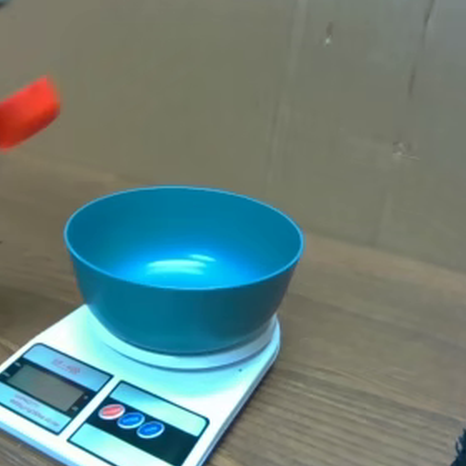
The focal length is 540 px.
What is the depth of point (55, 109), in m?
0.36
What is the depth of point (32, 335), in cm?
43.0
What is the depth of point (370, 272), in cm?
57.0
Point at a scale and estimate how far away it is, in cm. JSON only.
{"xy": [127, 410], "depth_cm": 33.3}
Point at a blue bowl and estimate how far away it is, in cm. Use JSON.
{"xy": [185, 252], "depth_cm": 46.1}
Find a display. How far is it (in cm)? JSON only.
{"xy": [34, 381], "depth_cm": 35.1}
